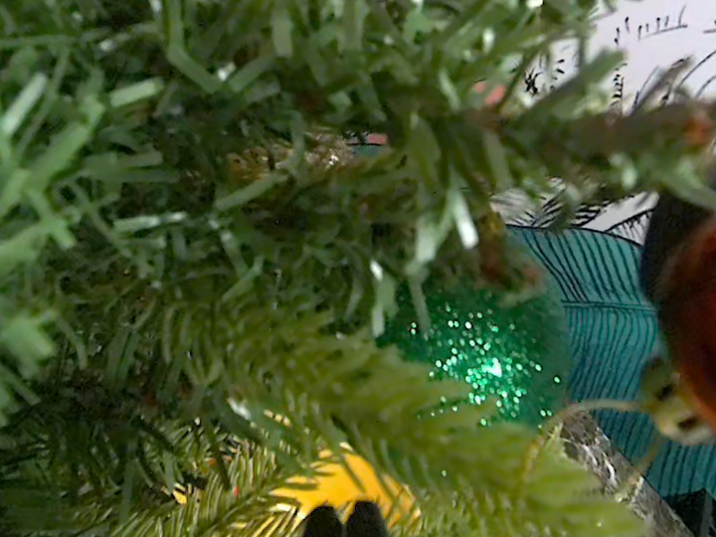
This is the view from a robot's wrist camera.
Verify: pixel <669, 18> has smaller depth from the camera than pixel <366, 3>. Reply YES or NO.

NO.

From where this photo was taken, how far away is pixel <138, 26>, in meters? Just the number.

0.08

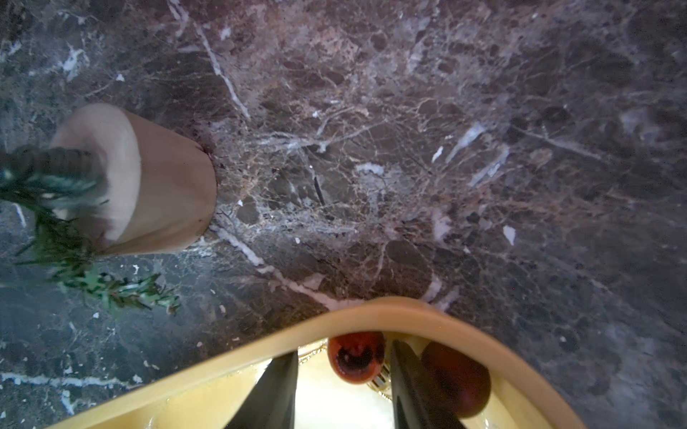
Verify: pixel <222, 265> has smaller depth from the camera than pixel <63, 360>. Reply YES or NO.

YES.

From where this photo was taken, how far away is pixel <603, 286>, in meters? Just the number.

0.10

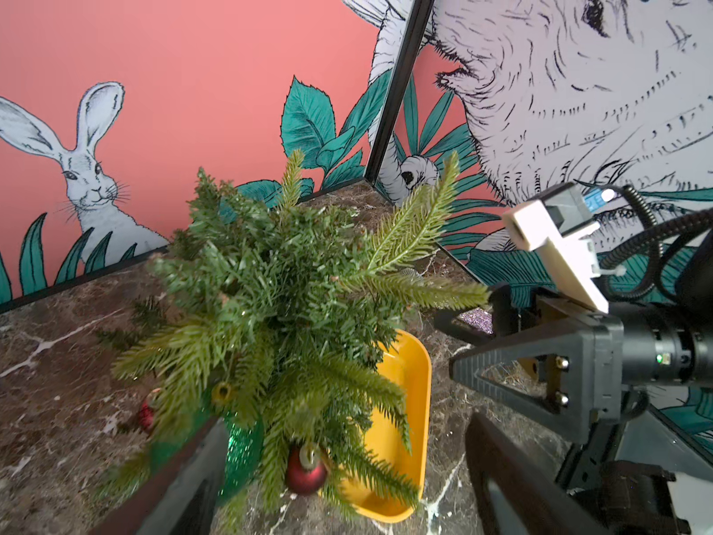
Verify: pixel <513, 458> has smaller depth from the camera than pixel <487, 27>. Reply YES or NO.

YES.

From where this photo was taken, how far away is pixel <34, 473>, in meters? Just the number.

0.35

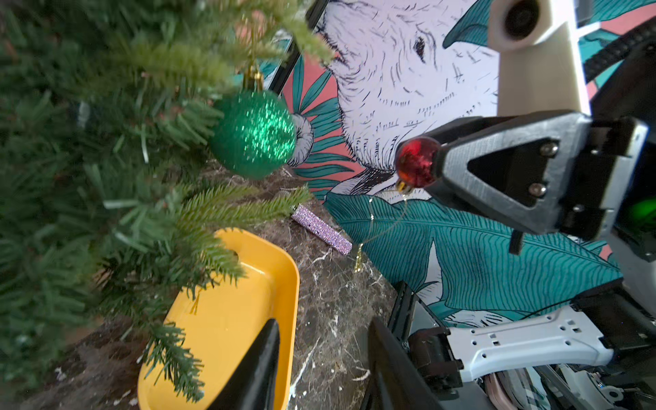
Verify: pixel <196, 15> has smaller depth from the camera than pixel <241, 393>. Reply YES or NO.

NO.

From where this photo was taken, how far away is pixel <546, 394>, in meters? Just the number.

0.72

